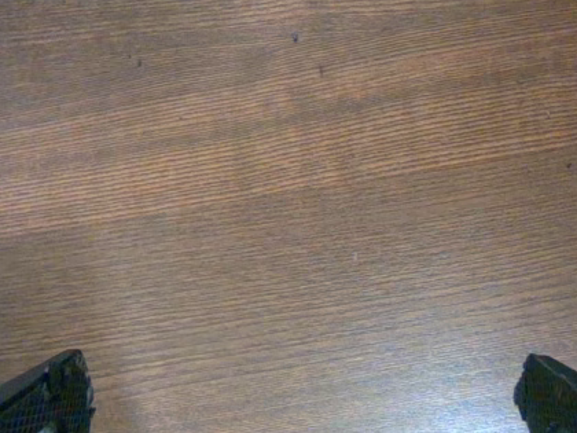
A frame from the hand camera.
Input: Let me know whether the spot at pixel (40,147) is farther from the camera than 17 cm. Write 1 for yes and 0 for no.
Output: 1
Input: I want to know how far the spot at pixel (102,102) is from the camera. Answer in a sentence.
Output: It's about 27.3 cm away.
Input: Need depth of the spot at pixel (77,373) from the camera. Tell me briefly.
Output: About 9.2 cm.
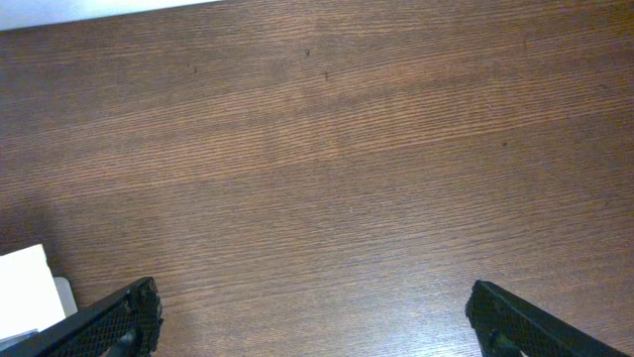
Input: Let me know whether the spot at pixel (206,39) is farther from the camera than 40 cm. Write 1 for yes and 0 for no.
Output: 0
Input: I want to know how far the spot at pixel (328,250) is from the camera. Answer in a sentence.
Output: It's about 26.5 cm away.
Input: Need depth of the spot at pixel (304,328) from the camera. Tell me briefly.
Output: About 26.1 cm.
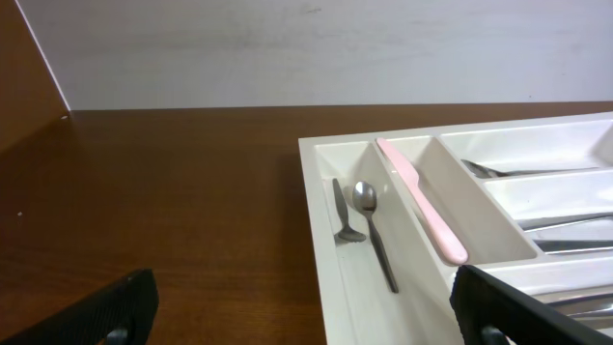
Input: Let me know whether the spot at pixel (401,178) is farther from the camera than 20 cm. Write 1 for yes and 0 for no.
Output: 1
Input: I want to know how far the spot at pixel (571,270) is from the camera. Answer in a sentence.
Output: It's about 24.1 cm away.
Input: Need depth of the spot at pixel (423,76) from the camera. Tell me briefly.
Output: About 56.7 cm.
